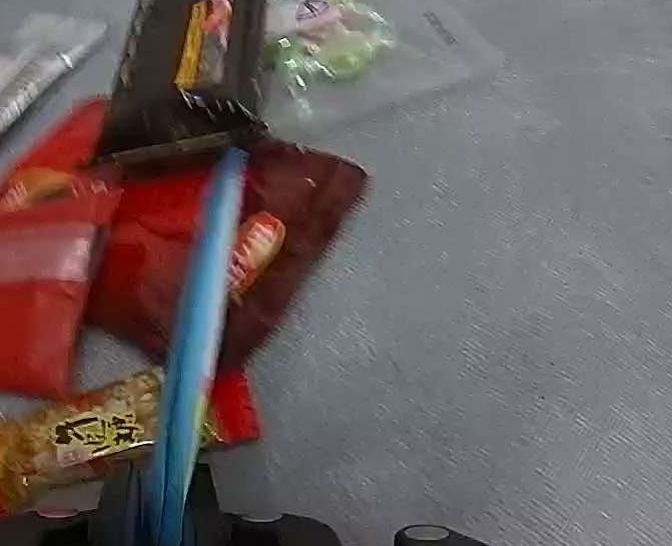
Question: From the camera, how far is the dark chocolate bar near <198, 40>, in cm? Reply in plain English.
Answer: It's roughly 21.2 cm from the lens.

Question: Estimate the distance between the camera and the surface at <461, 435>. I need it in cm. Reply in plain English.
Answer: 16.3 cm from the camera.

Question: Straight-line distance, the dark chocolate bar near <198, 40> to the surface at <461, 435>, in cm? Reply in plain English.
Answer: 13.3 cm

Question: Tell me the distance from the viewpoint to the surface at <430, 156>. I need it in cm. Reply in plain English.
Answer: Maybe 21.0 cm.

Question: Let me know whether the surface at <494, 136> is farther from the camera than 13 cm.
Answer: yes

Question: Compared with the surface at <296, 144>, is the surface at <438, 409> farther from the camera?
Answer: no

